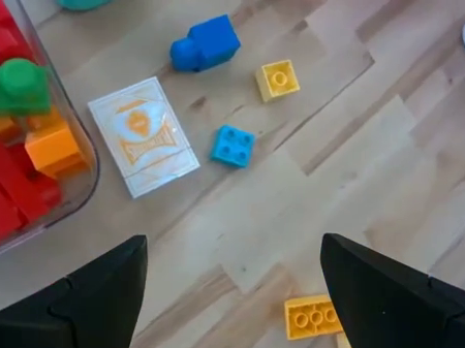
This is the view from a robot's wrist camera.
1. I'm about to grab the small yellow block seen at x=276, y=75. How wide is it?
0.038 m
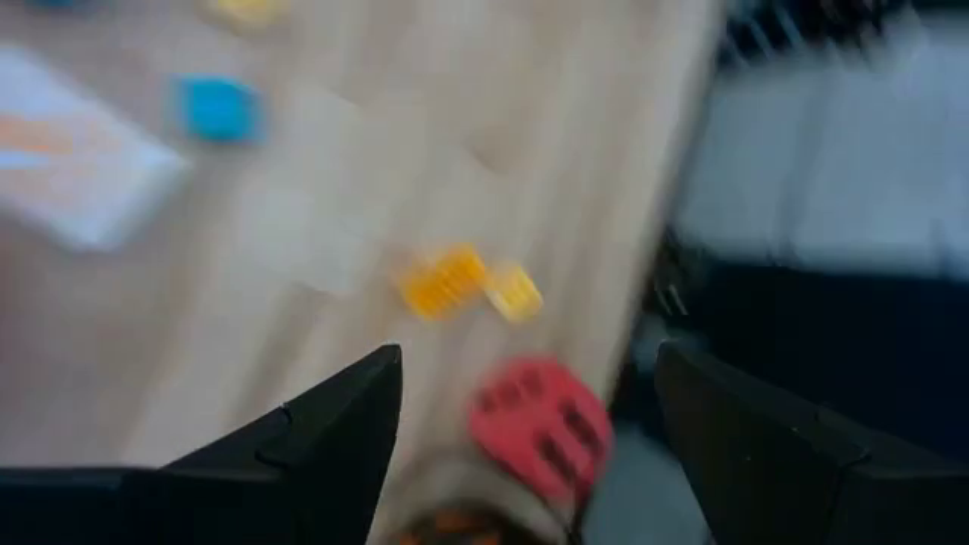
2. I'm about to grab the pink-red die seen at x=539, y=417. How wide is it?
0.110 m
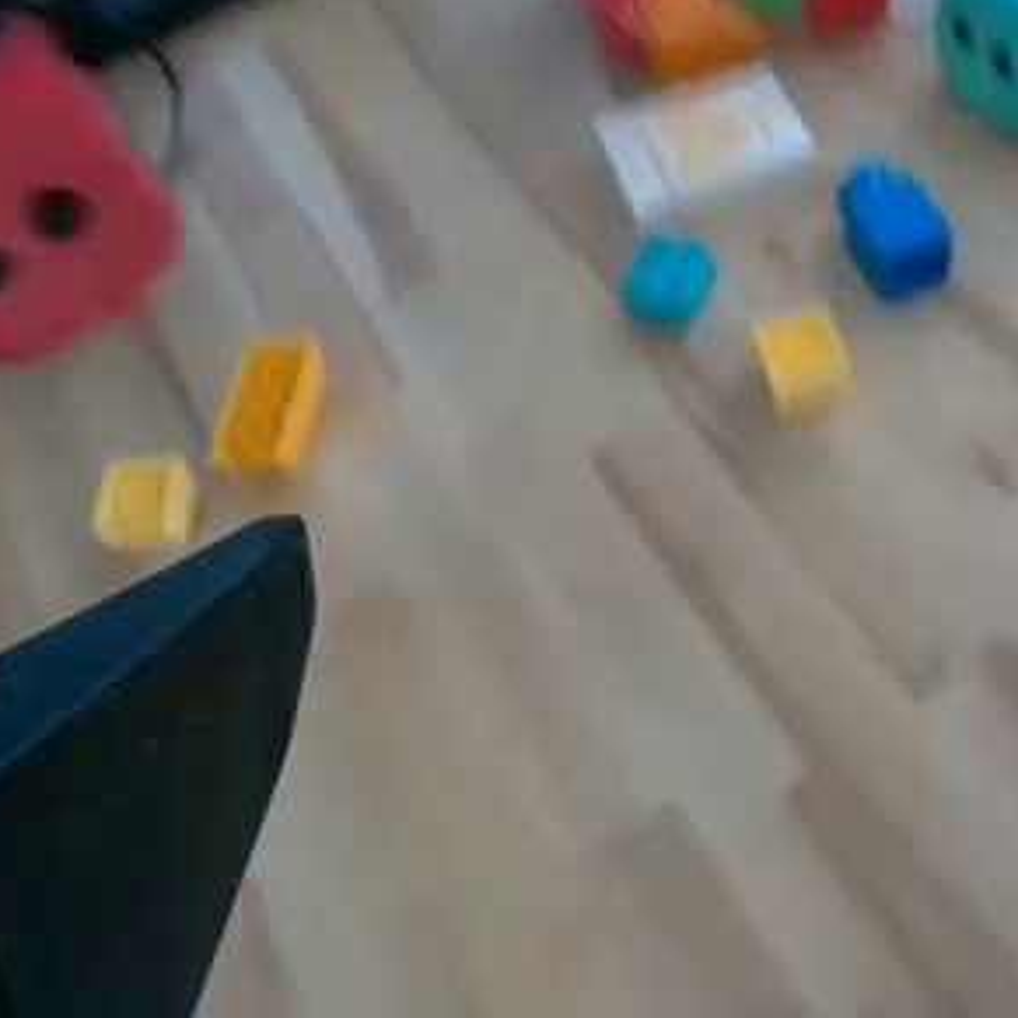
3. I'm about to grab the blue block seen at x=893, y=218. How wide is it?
0.040 m
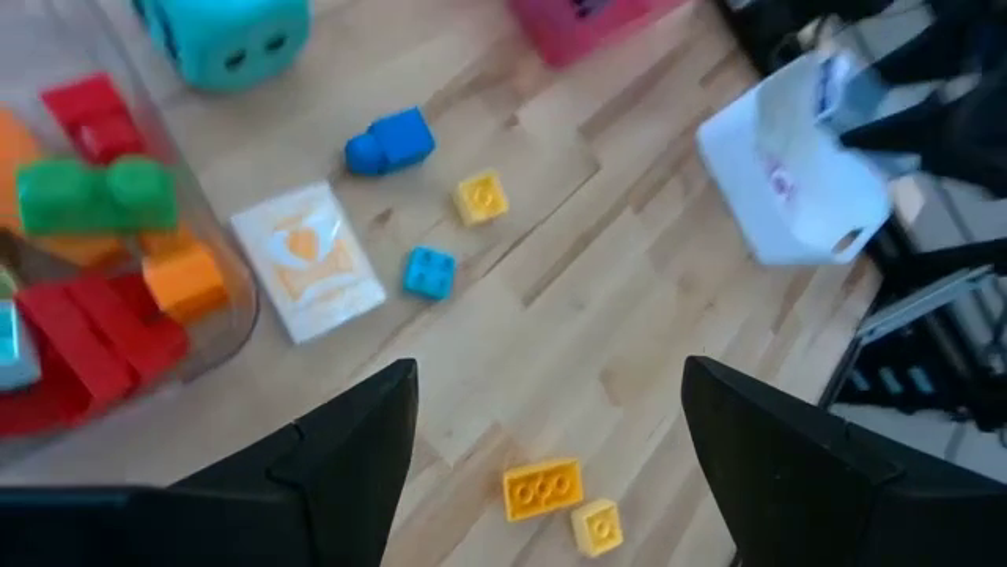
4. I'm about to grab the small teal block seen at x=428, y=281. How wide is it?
0.034 m
